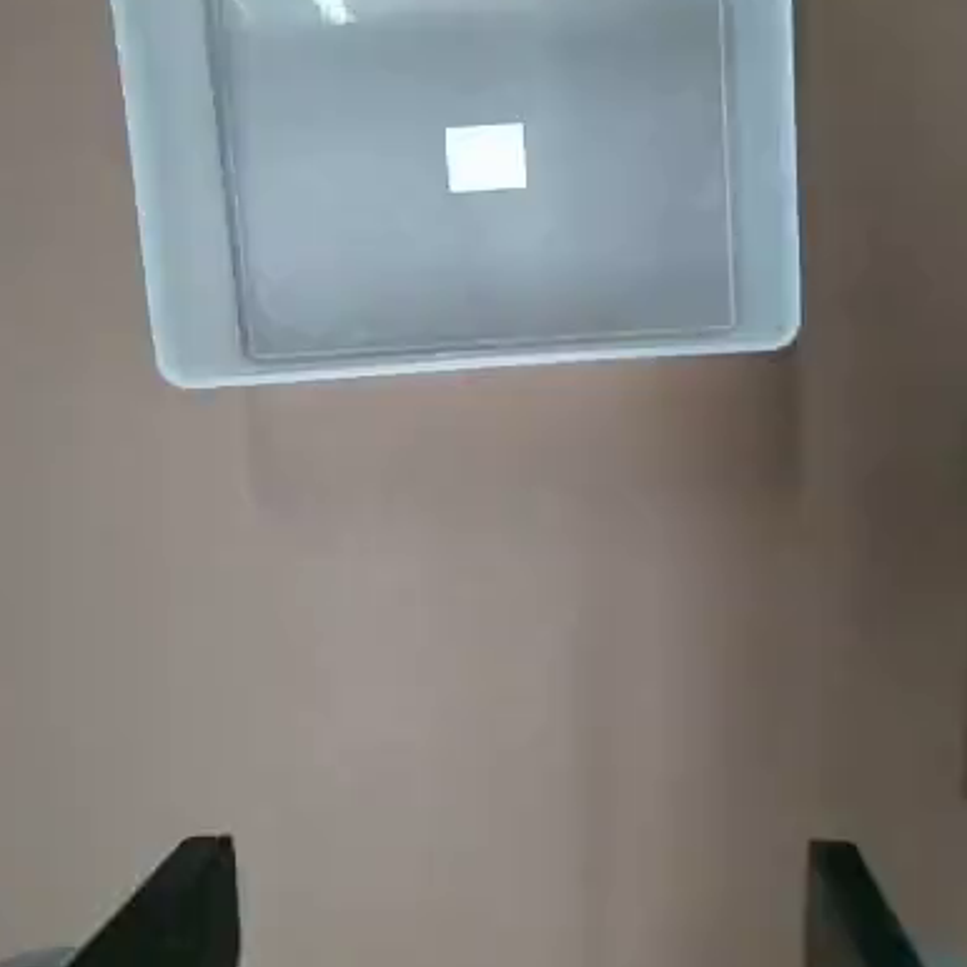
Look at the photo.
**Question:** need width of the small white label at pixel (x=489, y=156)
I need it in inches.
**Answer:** 1.8 inches

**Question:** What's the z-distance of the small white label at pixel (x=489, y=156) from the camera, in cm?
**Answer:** 56.5 centimeters

